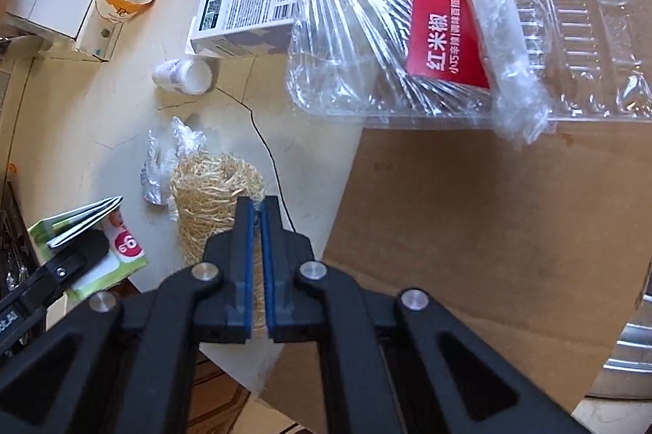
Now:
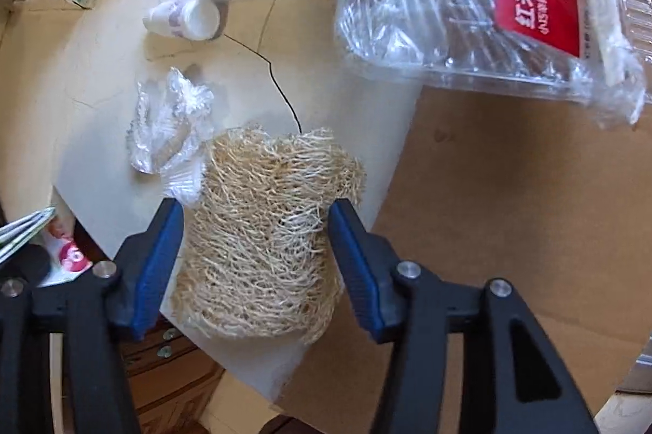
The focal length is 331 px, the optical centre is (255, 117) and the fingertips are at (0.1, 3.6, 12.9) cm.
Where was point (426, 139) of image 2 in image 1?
[368, 169]
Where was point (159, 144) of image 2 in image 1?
[166, 180]
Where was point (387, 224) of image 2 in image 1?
[340, 238]
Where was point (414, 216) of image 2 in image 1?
[364, 231]
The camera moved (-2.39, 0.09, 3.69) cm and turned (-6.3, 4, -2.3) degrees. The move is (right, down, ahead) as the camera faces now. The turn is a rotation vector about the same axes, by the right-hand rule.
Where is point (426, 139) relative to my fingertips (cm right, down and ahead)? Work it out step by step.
Match in image 1: (368, 169)
Lens distortion: too large to triangulate
Depth ~ 11.3 cm
Right of the camera ~ 6.5 cm
Down from the camera ~ 0.8 cm
From the fingertips = (right, down, depth) - fingertips = (6.5, 0.8, 11.3) - (0.1, 3.6, 12.9) = (6.4, -2.8, -1.6) cm
Would the fingertips close on that exact spot? no
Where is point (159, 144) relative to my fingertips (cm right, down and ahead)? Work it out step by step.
Match in image 1: (166, 180)
Lens distortion: small
With the camera's turn undone = (166, 180) rotated by (6.3, -4, 2.3) degrees = (140, 140)
Parallax in x = 140 - 159 = -19 px
Pixels from centre = 140 - 255 = -115 px
Depth = (focal length * move right - pixels from centre * move ahead) / parallax = (331 * (-2.39) - (-115) * 3.69) / (-19) = (-791.09 - (-424.35)) / (-19) = -366.74 / (-19) = 19.3 cm
Right of the camera ~ -5.8 cm
Down from the camera ~ 1.6 cm
From the fingertips = (right, down, depth) - fingertips = (-5.8, 1.6, 19.3) - (0.1, 3.6, 12.9) = (-5.9, -2.0, 6.4) cm
Would the fingertips close on that exact spot? no
